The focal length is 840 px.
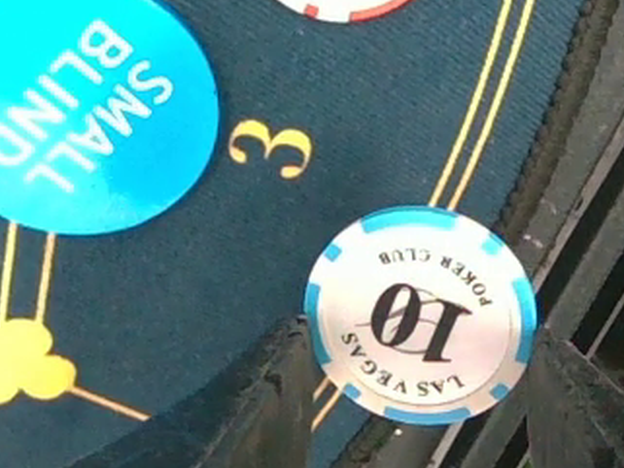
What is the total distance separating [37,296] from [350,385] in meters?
0.07

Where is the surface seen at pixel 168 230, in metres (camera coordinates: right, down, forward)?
(-0.029, -0.001, 0.179)

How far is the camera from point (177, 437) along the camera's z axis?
9.4cm

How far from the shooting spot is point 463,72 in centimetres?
17.0

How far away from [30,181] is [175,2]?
0.04 meters

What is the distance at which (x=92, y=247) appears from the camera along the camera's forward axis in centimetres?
17.8

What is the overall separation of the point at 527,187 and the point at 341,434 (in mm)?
80

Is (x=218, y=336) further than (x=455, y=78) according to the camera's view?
Yes

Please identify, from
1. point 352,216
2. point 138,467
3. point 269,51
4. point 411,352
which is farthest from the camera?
point 352,216

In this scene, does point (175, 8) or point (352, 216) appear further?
point (352, 216)

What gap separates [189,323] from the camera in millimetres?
191

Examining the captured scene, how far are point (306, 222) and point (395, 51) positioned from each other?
0.136ft

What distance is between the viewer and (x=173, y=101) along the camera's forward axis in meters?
0.16

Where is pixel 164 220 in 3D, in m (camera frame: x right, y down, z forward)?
(-0.029, -0.003, 0.177)

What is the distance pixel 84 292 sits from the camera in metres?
0.18

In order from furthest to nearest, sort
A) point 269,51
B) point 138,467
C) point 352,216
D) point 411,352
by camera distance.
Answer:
point 352,216
point 269,51
point 411,352
point 138,467

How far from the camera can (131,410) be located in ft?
0.66

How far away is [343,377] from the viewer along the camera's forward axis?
0.15 metres

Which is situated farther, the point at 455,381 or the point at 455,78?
the point at 455,78

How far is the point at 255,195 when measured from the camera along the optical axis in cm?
17.8

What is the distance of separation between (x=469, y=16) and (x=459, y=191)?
3.9 centimetres

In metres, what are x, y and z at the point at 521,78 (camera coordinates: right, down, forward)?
(0.044, -0.033, 0.173)

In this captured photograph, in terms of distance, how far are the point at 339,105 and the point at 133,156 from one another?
0.134 feet
